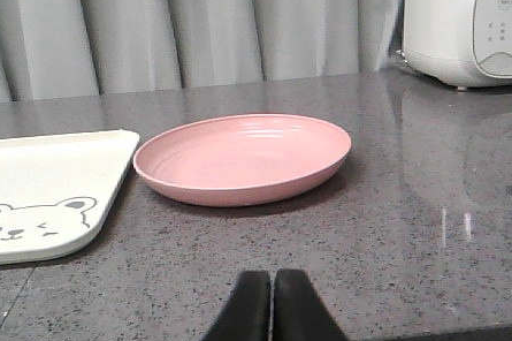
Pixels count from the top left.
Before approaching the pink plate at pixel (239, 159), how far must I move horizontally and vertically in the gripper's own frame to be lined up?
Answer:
2.9 centimeters left / 11.7 centimeters down.
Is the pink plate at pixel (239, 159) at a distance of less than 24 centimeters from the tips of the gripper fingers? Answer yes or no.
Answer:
No.
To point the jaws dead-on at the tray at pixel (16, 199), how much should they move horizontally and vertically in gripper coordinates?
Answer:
22.1 centimeters left / 13.2 centimeters down.
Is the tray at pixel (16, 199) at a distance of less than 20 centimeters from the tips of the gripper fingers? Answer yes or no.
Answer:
No.
